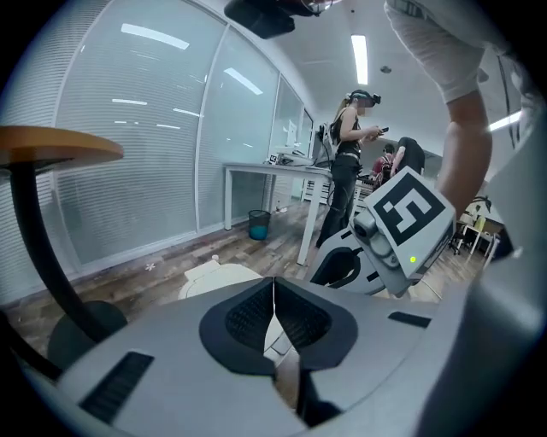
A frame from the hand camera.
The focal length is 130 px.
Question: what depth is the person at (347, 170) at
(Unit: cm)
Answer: I'd say 91.5 centimetres.

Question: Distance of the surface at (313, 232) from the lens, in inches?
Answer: It's roughly 65.6 inches from the lens.

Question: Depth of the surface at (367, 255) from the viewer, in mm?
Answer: Close to 126 millimetres.

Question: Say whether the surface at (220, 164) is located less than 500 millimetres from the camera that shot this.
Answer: no

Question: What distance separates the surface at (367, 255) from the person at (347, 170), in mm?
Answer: ~1014 millimetres

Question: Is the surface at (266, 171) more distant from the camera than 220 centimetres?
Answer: no

